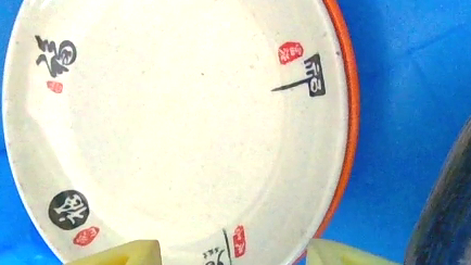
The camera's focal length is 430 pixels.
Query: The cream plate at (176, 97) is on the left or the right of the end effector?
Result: left
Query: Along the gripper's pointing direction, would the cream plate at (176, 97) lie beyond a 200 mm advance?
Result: no
